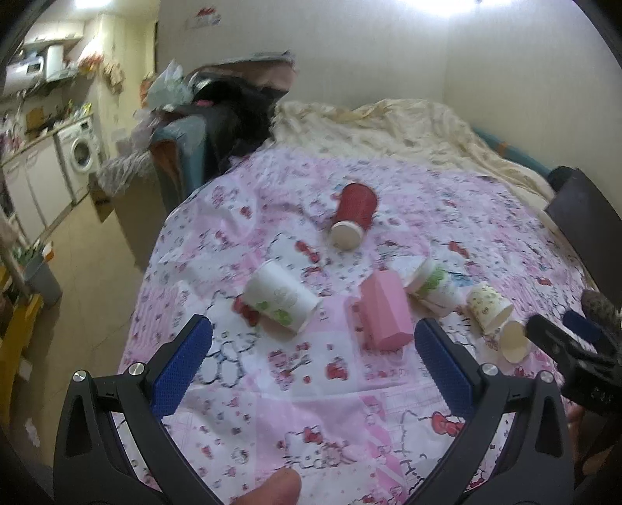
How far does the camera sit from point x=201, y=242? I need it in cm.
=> 39.2 centimeters.
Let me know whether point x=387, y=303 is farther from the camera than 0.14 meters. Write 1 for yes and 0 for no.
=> 1
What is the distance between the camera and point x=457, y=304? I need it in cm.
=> 30.3 centimeters.
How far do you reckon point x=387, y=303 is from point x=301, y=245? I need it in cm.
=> 19.4 centimeters.
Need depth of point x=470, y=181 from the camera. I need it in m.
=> 0.806 meters.
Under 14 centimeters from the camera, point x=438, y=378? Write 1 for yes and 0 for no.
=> 1
